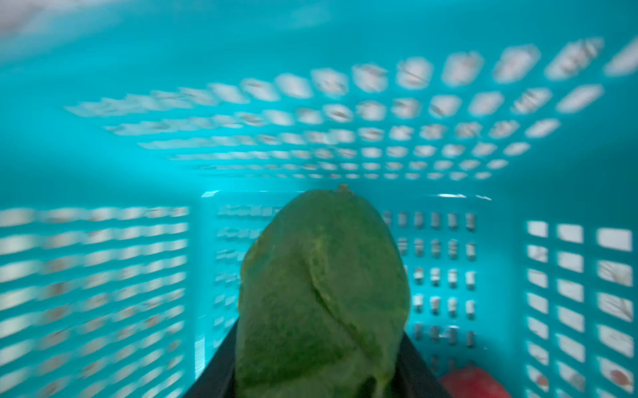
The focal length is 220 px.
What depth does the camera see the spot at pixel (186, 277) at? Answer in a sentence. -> The estimated depth of the spot at pixel (186, 277) from the camera is 156 mm.
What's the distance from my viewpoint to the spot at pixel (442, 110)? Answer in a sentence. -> The spot at pixel (442, 110) is at a depth of 68 mm.
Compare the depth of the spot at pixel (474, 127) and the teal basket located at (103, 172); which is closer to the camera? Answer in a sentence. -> Of the spot at pixel (474, 127) and the teal basket located at (103, 172), the lower depth value goes to the spot at pixel (474, 127).
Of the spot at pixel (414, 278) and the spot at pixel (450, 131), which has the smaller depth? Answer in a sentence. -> The nearer to the camera, of the spot at pixel (414, 278) and the spot at pixel (450, 131), is the spot at pixel (450, 131).
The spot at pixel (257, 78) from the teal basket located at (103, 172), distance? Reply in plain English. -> Straight-line distance, the spot at pixel (257, 78) to the teal basket located at (103, 172): 99 mm.
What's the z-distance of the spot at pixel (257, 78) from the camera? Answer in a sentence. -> The distance between the lens and the spot at pixel (257, 78) is 61 mm.
